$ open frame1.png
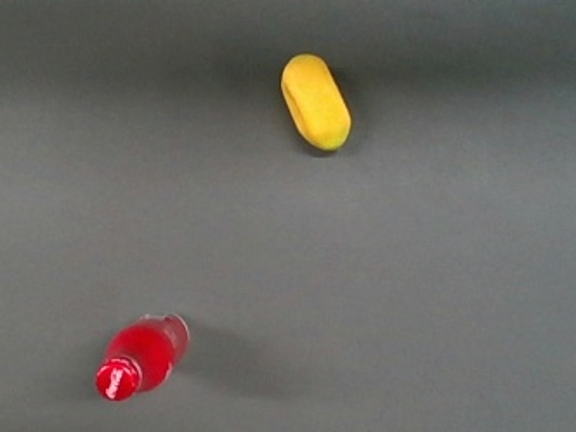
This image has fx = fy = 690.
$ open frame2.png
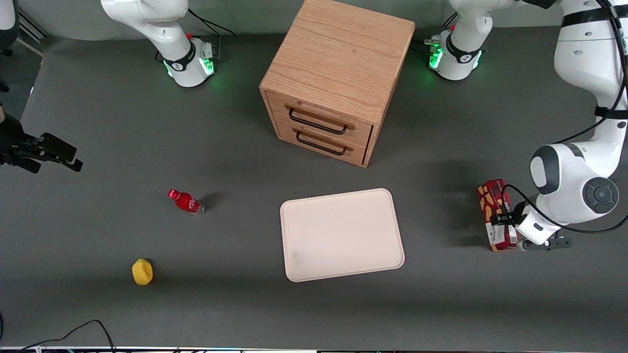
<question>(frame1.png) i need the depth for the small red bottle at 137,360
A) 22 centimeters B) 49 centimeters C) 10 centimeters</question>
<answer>B</answer>
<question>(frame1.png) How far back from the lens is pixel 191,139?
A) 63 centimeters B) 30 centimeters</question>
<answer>A</answer>
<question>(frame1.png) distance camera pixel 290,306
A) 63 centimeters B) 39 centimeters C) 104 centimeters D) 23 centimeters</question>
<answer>A</answer>
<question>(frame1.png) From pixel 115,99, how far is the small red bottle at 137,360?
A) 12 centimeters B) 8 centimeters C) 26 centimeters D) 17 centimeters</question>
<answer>C</answer>
